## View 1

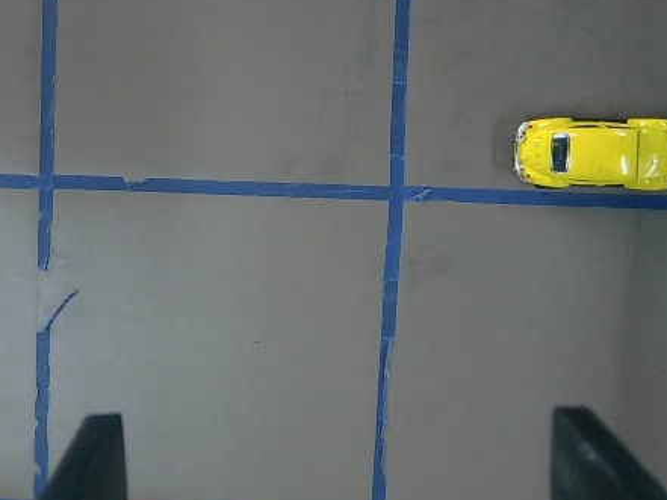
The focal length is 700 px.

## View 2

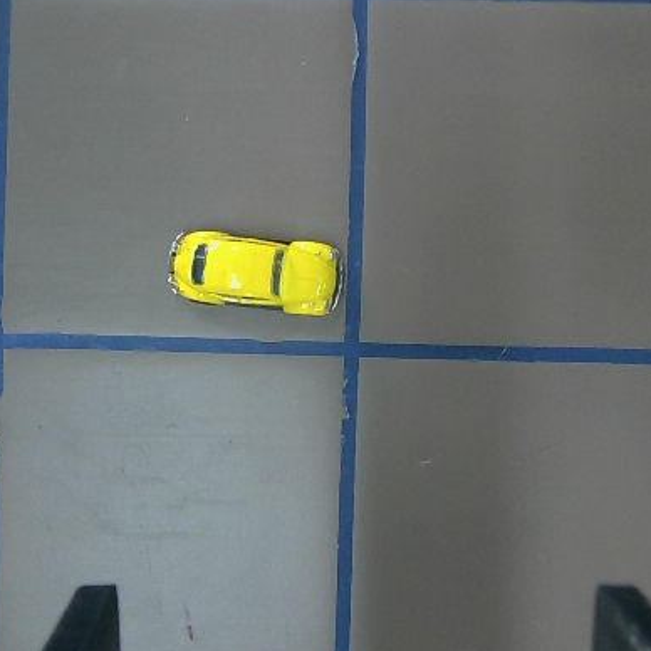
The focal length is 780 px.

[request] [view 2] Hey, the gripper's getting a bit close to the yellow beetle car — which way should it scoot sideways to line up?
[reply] Left
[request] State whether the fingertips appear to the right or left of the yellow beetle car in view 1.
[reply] Left
